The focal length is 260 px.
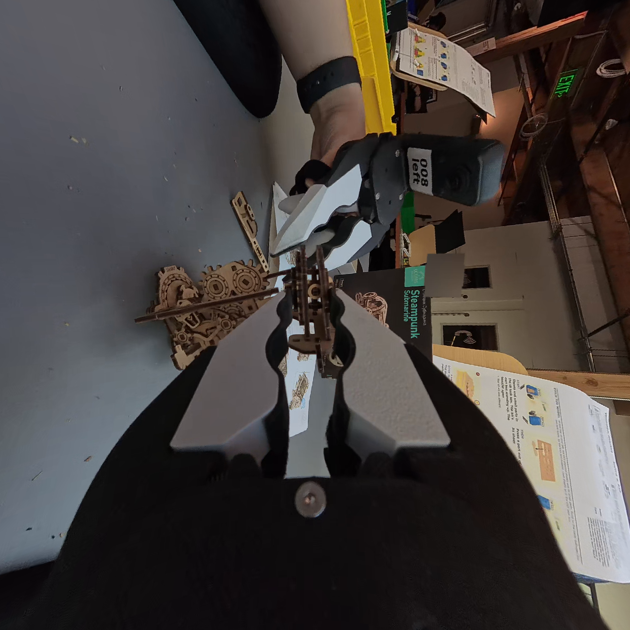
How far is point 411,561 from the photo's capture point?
43 mm

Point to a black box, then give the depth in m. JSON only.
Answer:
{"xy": [385, 306], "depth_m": 0.438}

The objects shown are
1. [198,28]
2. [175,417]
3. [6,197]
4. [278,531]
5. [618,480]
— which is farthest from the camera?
[618,480]

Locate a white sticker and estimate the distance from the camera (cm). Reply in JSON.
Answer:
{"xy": [420, 172], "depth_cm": 23.9}

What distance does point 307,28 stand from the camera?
239 millimetres

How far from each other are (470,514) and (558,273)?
5.798 meters

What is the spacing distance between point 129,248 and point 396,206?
0.758ft

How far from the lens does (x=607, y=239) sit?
3667 mm

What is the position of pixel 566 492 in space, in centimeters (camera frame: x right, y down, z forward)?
(40.5, 28.6, 42.5)

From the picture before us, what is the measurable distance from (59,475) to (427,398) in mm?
174

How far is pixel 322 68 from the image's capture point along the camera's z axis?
0.254m

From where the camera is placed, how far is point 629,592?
2642 millimetres

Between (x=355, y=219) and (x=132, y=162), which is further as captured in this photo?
(x=355, y=219)

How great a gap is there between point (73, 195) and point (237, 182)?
14.4cm

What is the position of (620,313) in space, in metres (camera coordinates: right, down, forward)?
(3.961, -0.019, 3.422)

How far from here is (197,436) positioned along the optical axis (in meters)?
0.065

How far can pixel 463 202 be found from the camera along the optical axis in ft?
0.710

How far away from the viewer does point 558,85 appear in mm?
4124

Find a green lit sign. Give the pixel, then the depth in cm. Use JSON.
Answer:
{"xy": [564, 87], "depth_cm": 412.5}

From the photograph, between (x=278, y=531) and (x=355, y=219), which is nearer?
(x=278, y=531)
